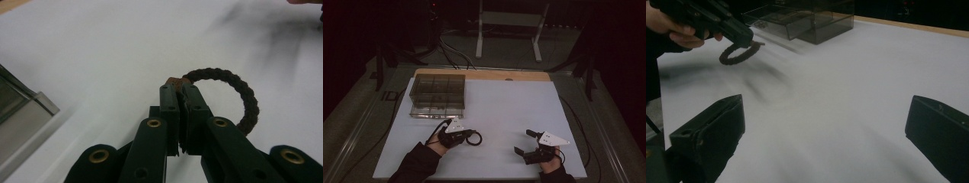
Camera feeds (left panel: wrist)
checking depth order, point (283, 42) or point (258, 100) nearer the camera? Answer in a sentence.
Point (258, 100) is closer.
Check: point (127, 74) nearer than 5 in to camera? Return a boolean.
False
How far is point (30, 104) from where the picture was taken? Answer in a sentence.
I'd say 4.5 in.
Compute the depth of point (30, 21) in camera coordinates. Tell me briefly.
10.7 in from the camera.
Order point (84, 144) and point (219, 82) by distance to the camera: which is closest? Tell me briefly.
Should be point (84, 144).
